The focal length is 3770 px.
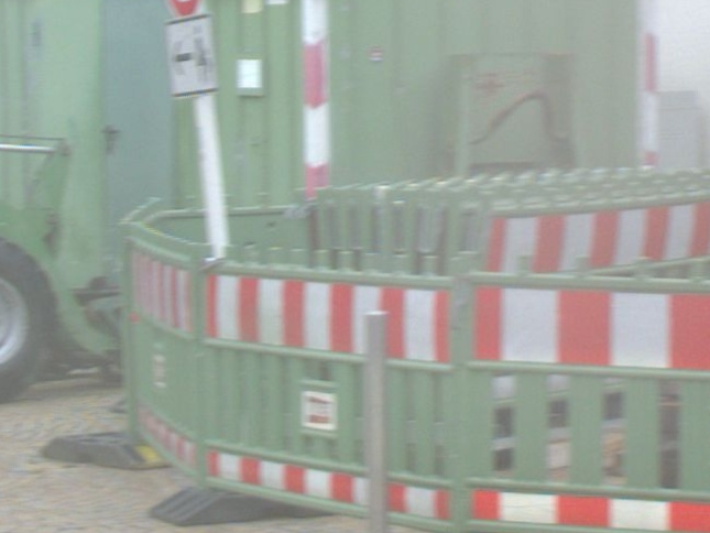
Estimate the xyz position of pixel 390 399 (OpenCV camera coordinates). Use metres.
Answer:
(0.13, 0.48, 13.79)

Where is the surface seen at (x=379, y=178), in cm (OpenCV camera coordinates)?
(13, -47, 2044)

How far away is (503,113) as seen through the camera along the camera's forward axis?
20.5m

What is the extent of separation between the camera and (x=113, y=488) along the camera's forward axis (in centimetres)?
1668

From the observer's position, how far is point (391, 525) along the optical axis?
13.6 m

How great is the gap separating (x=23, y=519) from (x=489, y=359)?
10.2 ft

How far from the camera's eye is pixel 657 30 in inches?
838

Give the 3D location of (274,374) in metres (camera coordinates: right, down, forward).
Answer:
(-0.31, 0.42, 14.68)

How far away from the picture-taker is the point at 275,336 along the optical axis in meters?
14.7

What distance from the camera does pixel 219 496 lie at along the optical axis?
1631 centimetres

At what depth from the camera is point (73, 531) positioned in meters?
15.2

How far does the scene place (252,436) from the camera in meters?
15.0

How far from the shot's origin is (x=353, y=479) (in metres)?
14.2
